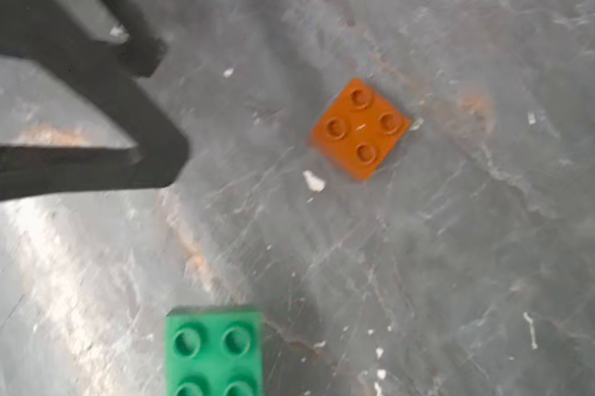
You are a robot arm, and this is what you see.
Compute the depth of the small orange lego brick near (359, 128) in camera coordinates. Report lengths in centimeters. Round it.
23

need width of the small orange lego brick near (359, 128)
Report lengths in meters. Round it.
0.03

